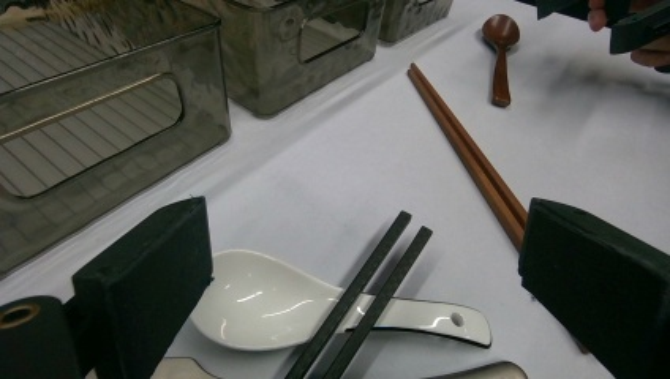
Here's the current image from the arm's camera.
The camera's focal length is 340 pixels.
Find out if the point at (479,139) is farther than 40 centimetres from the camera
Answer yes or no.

no

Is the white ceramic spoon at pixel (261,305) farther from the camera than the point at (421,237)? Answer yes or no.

no

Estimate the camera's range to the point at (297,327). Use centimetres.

14.3 centimetres

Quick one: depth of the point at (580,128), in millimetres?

291 millimetres

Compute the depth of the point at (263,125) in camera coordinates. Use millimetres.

245 millimetres

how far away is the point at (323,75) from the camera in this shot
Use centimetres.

27.4 centimetres

